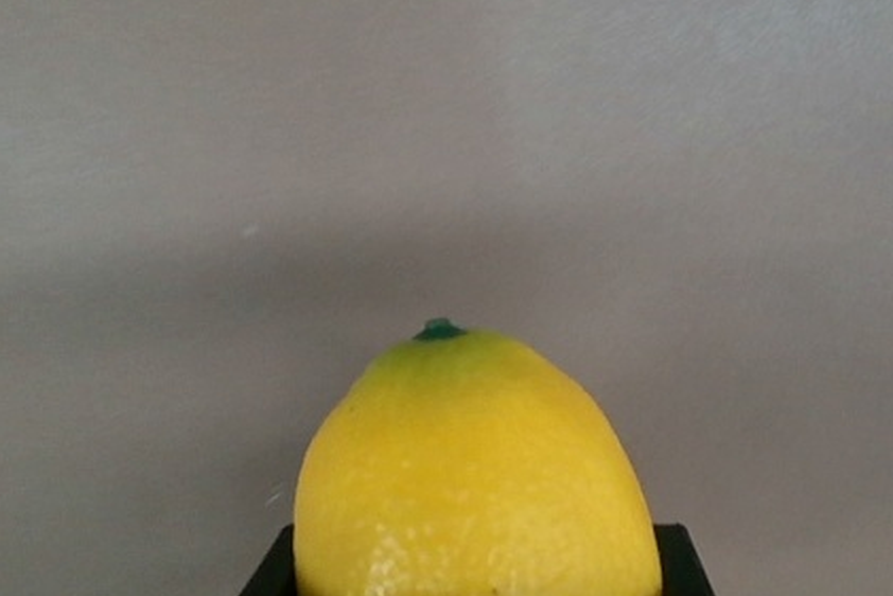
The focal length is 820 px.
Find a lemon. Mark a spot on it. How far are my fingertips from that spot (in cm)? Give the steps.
Where the fingertips would meet: pixel (485, 558), depth ≈ 16.4 cm
Lemon: pixel (480, 575), depth ≈ 11.1 cm
Forward = object depth − fingertip depth = 11.1 − 16.4 = -5.3 cm
Right of the fingertips ≈ 0.3 cm
Down from the fingertips ≈ -1.7 cm
Distance = √(forward² + right² + down²) = √((-5.3)² + 0.3² + (-1.7)²) = 5.6 cm
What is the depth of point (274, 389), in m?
0.248
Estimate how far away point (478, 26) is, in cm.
23.2
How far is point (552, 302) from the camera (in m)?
0.243
